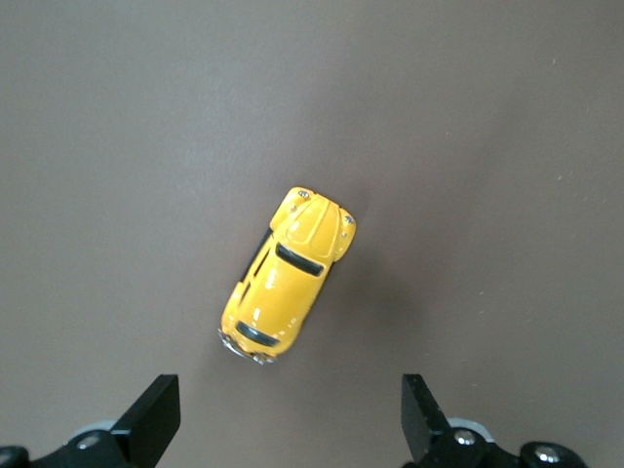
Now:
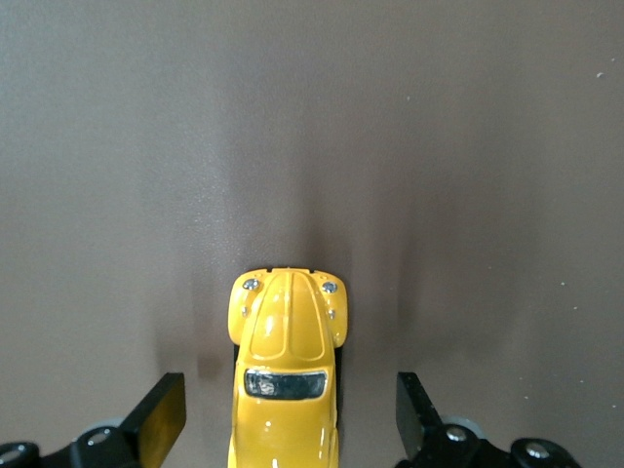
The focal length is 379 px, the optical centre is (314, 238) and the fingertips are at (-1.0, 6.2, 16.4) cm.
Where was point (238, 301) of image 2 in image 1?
[291, 200]
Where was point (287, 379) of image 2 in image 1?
[300, 259]
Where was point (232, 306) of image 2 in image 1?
[285, 201]
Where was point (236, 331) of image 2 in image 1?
[277, 220]
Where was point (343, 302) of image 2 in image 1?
[352, 233]
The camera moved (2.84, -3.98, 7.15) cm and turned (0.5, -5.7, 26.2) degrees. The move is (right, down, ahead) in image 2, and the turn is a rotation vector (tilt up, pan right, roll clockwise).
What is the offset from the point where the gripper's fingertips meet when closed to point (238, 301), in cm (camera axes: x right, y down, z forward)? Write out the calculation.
Match in image 1: (291, 200)
Lens distortion: small
Corrected for the turn = (291, 200) rotated by (-0.5, 5.7, -26.2) degrees = (314, 209)
Shift in y = 209 - 301 = -92 px
Pixels from centre = 209 - 238 = -29 px
Depth = (focal length * move down - pixels from centre * move ahead) / shift = (379 * (-3.98) - (-29) * 7.15) / (-92) = (-1508.42 - (-207.35)) / (-92) = -1301.07 / (-92) = 14.1 cm
Right of the camera = (x - centre x) * depth / focal length = (238 - 314) * 14.1 / 379 = -2.8 cm
Down from the camera = (y - centre y) * depth / focal length = (301 - 238) * 14.1 / 379 = 2.3 cm
From the fingertips = (right, down, depth) - fingertips = (-2.8, 2.3, 14.1) - (-1.0, 6.2, 16.4) = (-1.8, -3.9, -2.3) cm
Would the fingertips close on that exact spot? no
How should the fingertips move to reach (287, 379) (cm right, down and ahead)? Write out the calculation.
Match in image 1: (300, 259)
Lens distortion: small
Corrected for the turn = (300, 259) rotated by (-0.5, 5.7, -26.2) degrees = (348, 258)
Shift in y = 258 - 379 = -121 px
Pixels from centre = 258 - 238 = 20 px
Depth = (focal length * move down - pixels from centre * move ahead) / shift = (379 * (-3.98) - 20 * 7.15) / (-121) = (-1508.42 - 143) / (-121) = -1651.42 / (-121) = 13.6 cm
Right of the camera = (x - centre x) * depth / focal length = (287 - 314) * 13.6 / 379 = -1.0 cm
Down from the camera = (y - centre y) * depth / focal length = (379 - 238) * 13.6 / 379 = 5.1 cm
From the fingertips = (right, down, depth) - fingertips = (-1.0, 5.1, 13.6) - (-1.0, 6.2, 16.4) = (0.0, -1.1, -2.8) cm
Would the fingertips close on that exact spot? maybe
